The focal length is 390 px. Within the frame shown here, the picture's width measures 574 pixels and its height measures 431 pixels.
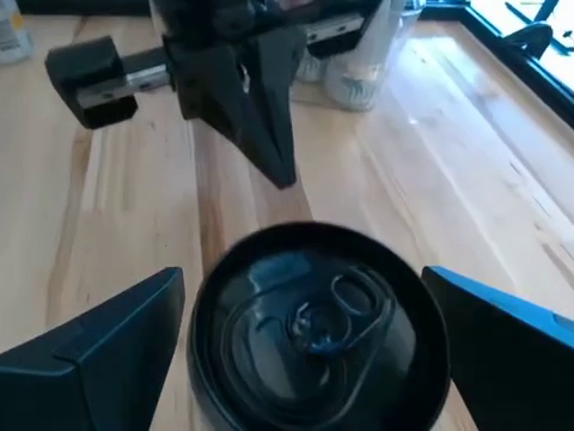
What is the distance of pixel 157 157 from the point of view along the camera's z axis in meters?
0.33

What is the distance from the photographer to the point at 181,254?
0.883ft

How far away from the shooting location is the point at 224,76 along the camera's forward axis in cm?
19.1

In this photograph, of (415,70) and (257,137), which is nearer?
(257,137)

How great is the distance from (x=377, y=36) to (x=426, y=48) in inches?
8.43

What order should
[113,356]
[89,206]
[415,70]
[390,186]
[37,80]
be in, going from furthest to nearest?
1. [415,70]
2. [37,80]
3. [390,186]
4. [89,206]
5. [113,356]

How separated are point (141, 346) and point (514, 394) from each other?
2.86 inches

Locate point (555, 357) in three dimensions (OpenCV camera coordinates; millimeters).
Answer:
(43, 23, 64)

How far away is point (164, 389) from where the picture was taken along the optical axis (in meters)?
0.21

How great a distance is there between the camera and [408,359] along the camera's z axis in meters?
0.10

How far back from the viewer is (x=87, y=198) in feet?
0.95

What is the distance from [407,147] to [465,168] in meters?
0.06

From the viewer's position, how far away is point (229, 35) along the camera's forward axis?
0.656ft

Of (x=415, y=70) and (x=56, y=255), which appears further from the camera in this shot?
(x=415, y=70)

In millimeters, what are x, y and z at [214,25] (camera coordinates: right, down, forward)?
(-37, -97, 197)

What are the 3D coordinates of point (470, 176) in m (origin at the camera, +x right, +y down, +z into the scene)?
(0.167, -0.036, 0.362)

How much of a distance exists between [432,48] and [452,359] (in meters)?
0.53

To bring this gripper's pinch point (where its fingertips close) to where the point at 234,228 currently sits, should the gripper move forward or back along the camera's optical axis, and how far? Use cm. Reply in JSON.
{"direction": "forward", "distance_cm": 18.0}

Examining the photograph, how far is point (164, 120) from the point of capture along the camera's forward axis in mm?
362

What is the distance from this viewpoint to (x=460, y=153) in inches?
15.03

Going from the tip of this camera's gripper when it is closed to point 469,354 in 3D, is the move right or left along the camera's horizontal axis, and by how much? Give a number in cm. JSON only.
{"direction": "right", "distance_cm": 3.4}

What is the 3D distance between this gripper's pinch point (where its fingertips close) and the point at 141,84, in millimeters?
154

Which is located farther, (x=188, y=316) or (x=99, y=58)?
(x=188, y=316)

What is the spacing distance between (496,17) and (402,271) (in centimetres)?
62.3

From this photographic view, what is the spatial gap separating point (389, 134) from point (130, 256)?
10.49 inches

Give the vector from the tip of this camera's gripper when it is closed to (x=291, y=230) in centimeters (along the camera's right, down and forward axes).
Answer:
(-0.5, -1.4, 0.5)

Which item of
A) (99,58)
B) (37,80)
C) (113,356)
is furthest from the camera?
(37,80)
